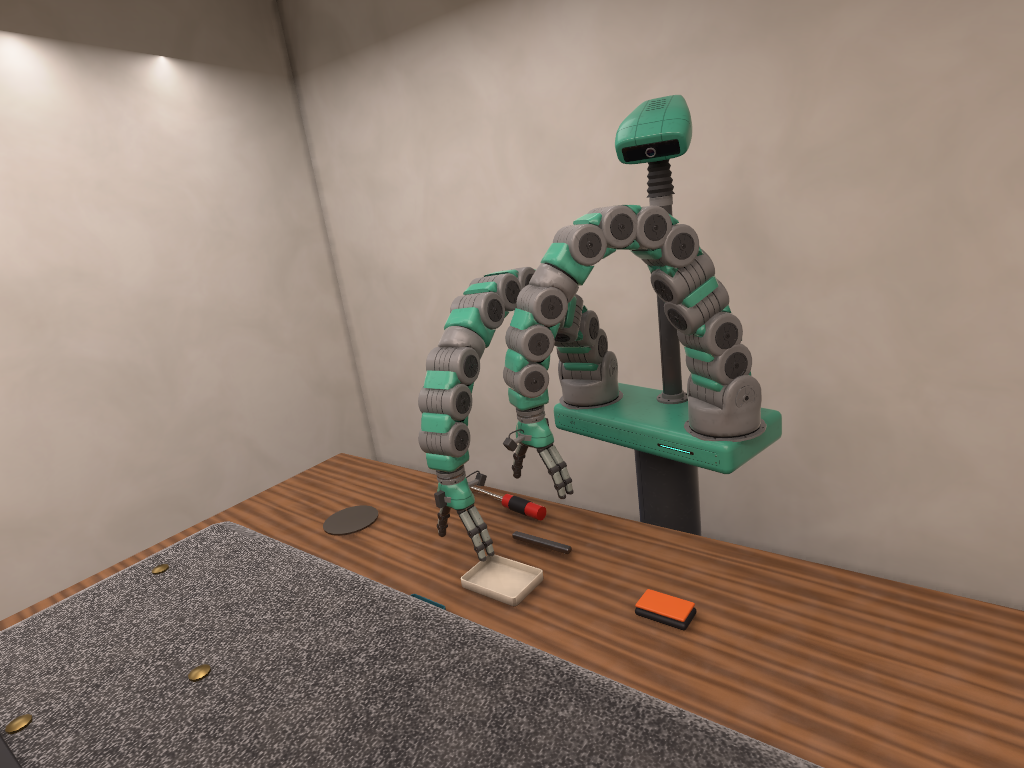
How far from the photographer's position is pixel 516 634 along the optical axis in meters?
1.07

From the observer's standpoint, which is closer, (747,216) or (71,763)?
(71,763)

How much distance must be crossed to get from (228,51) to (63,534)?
2.28 meters

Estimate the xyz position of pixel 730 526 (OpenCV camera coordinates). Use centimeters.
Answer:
(87.6, 57.1, 244.0)

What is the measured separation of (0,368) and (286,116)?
1.74 m

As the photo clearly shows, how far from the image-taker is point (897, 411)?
6.384 ft

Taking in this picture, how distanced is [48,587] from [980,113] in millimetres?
3582

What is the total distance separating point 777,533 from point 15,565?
9.711 feet

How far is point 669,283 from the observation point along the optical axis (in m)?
1.27

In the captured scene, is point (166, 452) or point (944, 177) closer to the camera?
point (944, 177)

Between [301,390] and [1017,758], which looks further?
[301,390]

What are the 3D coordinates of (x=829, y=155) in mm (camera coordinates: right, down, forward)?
(958, -690, 1837)

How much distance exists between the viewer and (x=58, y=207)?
2.40m

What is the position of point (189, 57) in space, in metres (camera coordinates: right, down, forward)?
(-1.454, -1.472, 2.743)

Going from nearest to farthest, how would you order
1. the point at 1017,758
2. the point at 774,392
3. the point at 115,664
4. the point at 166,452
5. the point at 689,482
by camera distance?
the point at 1017,758
the point at 115,664
the point at 689,482
the point at 774,392
the point at 166,452

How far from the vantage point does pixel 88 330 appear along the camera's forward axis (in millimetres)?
2513

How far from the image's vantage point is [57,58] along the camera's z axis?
236.3 cm

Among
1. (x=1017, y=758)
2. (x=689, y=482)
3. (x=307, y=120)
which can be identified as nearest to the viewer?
(x=1017, y=758)

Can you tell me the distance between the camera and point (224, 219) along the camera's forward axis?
9.587ft

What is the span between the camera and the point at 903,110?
169.8 centimetres

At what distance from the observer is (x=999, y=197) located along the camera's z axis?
163.4 centimetres

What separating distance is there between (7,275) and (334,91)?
1619 millimetres

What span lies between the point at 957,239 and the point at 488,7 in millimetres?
1826
